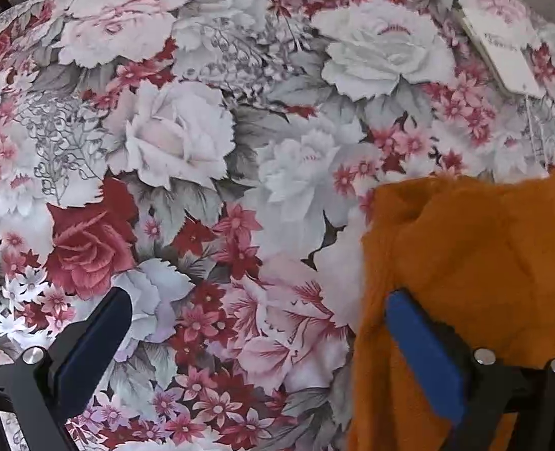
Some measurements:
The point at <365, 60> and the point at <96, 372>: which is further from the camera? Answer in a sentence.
Between the point at <96, 372> and the point at <365, 60>, the one that lies farther from the camera is the point at <365, 60>.
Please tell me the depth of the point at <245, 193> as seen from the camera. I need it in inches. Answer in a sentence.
The point at <245, 193> sits 6.0 inches from the camera.
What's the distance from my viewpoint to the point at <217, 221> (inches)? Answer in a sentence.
The point at <217, 221> lies at roughly 5.9 inches from the camera.
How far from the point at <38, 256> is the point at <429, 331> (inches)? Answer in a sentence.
The distance from the point at <429, 331> to the point at <38, 256> is 8.0 inches.
